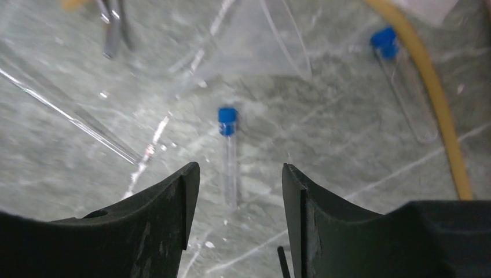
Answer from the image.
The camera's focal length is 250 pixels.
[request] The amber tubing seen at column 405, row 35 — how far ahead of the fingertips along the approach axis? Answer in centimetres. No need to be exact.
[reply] Roughly 7 centimeters ahead of the tips.
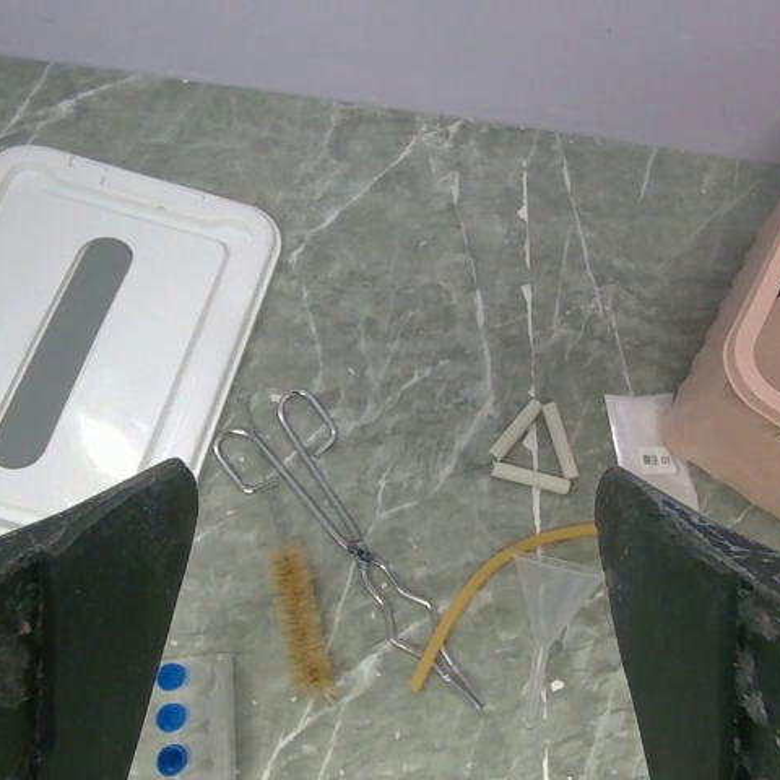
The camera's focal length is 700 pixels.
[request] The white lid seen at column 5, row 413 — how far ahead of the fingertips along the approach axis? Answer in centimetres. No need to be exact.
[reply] Roughly 18 centimeters ahead of the tips.
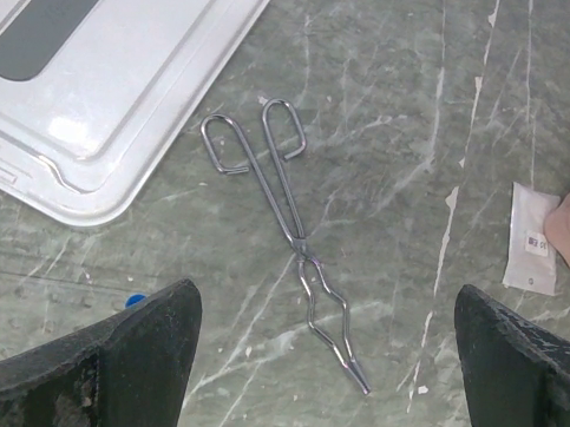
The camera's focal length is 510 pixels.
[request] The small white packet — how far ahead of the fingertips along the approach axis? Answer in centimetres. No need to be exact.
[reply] Roughly 18 centimeters ahead of the tips.
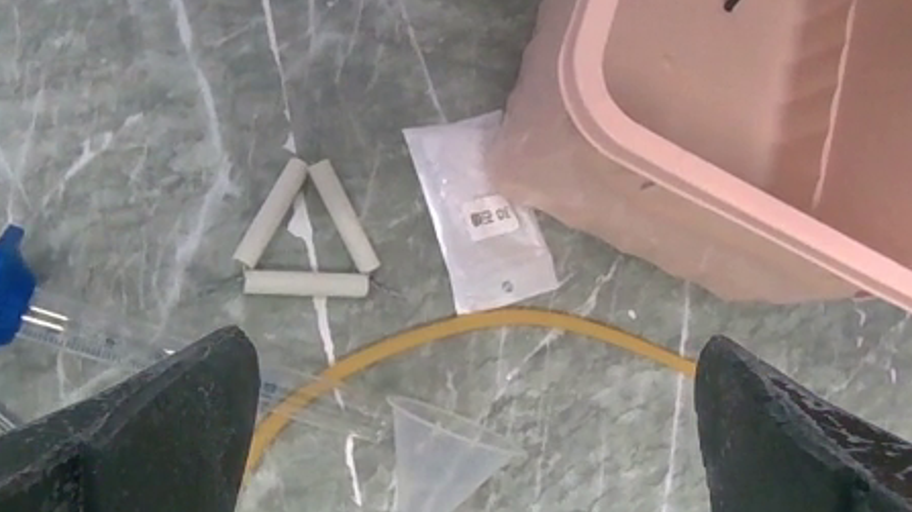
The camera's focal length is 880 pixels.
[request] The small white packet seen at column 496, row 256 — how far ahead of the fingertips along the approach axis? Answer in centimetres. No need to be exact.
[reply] Roughly 19 centimeters ahead of the tips.
